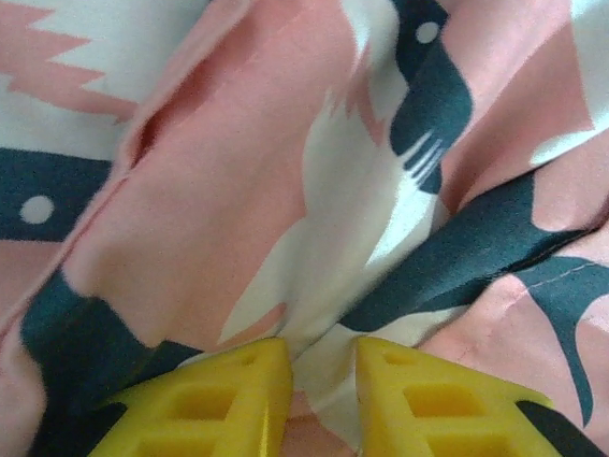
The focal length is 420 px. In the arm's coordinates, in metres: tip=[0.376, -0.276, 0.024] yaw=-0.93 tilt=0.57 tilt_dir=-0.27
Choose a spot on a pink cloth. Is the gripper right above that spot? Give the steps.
Pink cloth: pixel (333, 211)
Going straight down, the gripper lands at: (318, 360)
Offset right in the image ≈ -0.003 m
Offset up in the image ≈ 0.035 m
Image right, in the arm's axes = (cos(yaw), sin(yaw)) = (cos(-0.93), sin(-0.93)) = (0.598, -0.802)
Image up, in the arm's axes = (-sin(yaw), cos(yaw)) = (0.802, 0.598)
Move = offset right × image right + offset up × image up = -0.003 × (0.598, -0.802) + 0.035 × (0.802, 0.598) = (0.026, 0.023) m
Target = tip + move = (0.376, -0.276) + (0.026, 0.023) = (0.402, -0.253) m
Distance to move = √(0.026² + 0.023²) = 0.035 m
Lined up (within 0.02 m)? 0.035 ≥ 0.02, so no
